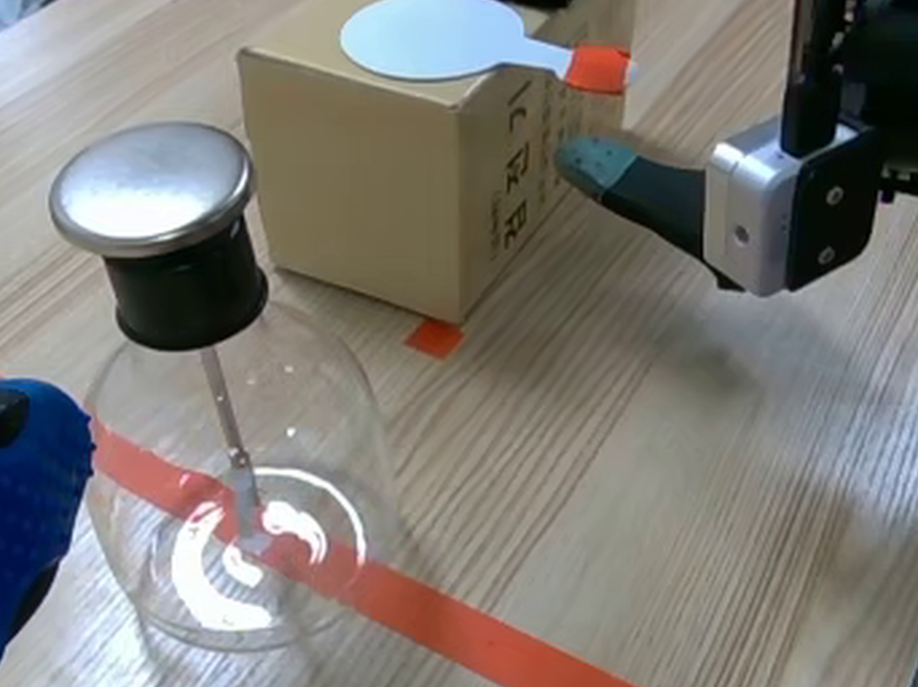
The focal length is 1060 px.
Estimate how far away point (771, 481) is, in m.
0.366
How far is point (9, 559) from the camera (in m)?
0.099
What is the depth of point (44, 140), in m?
0.543
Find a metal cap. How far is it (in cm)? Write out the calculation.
Location: (143, 194)
Endpoints: (51, 215), (252, 165)
Apparent size = sqrt((252 - 51)^2 + (215 - 165)^2) = 207 px
Actual size: about 4.8 cm
Depth = focal length * actual size / apparent size = 1060 * 4.8 / 207 = 24.6 cm
